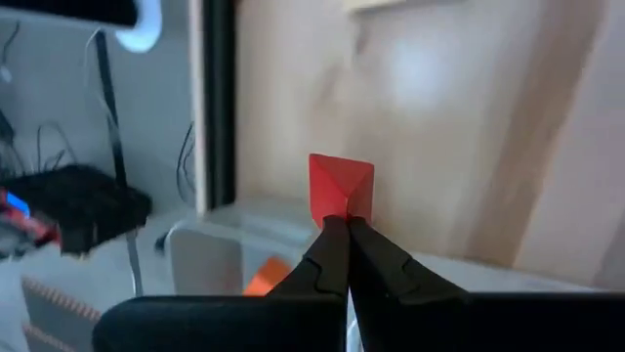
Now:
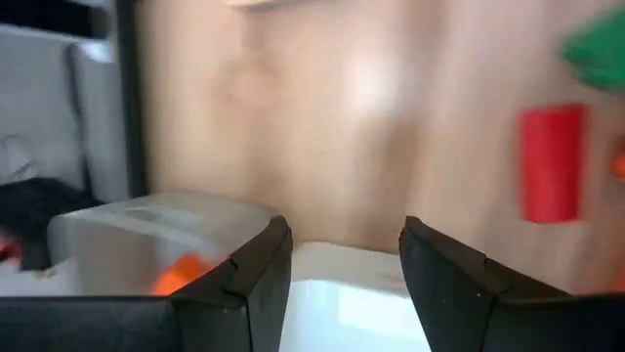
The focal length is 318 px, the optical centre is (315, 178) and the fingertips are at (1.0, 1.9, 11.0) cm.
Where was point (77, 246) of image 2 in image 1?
[179, 253]
